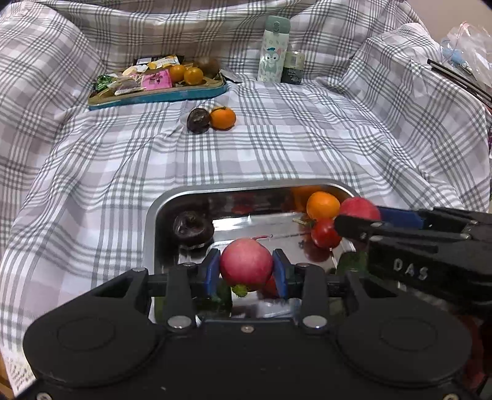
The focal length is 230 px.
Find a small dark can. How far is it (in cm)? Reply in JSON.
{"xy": [294, 68], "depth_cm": 51.8}
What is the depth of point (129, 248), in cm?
20.1
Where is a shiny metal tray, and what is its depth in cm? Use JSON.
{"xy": [154, 222], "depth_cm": 21.3}
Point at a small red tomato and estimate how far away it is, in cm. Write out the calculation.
Pixel: (324, 234)
Endpoints: (318, 220), (331, 249)
Apparent size = √((331 - 318)² + (249 - 220)²) = 32 px
Actual size ≈ 3.5 cm
Depth = focal length · actual size / apparent size = 230 · 3.5 / 32 = 25.2 cm
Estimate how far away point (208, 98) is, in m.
0.427
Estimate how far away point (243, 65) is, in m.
0.554
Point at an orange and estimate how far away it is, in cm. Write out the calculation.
Pixel: (223, 118)
Endpoints: (209, 119), (236, 118)
Apparent size = √((236 - 209)² + (119 - 118)²) = 27 px
Actual size ≈ 4.2 cm
Depth = focal length · actual size / apparent size = 230 · 4.2 / 27 = 35.8 cm
